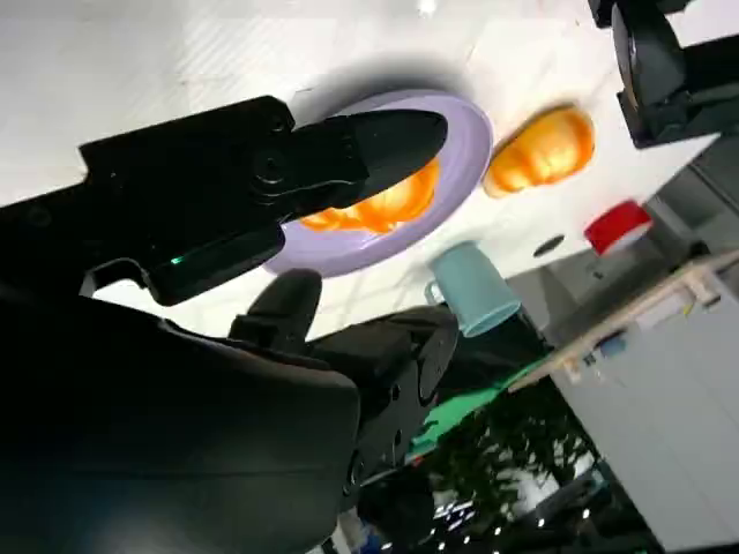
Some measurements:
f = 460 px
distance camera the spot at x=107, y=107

~21.0 cm

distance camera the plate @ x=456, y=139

~34.3 cm

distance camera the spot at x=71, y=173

~23.1 cm

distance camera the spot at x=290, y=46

~22.6 cm

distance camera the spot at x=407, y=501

~306.9 cm

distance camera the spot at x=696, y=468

~205.0 cm

